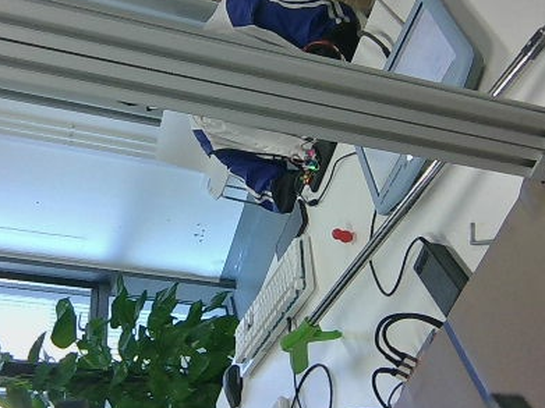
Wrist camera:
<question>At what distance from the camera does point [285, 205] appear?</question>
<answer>70.3in</answer>
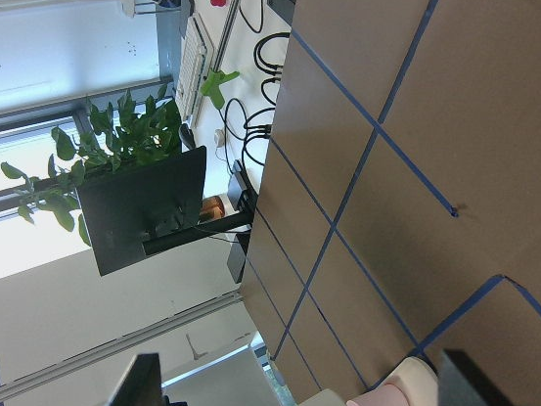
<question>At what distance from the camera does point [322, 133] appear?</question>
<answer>29.5in</answer>
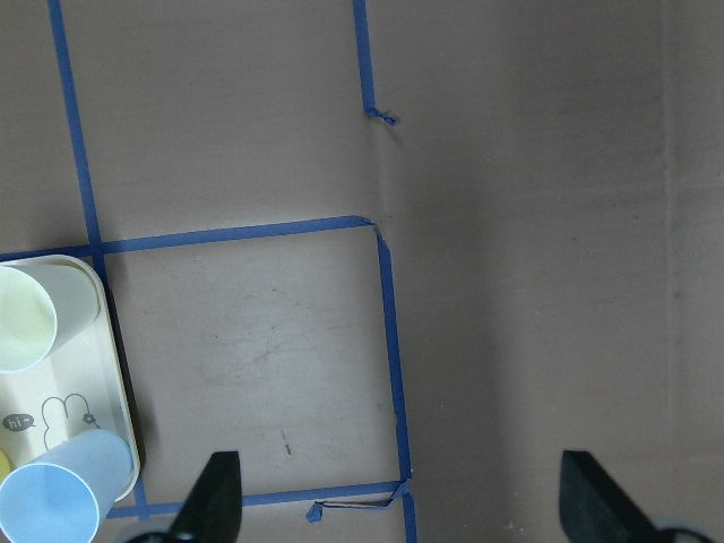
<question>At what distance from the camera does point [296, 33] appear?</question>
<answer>16.5in</answer>
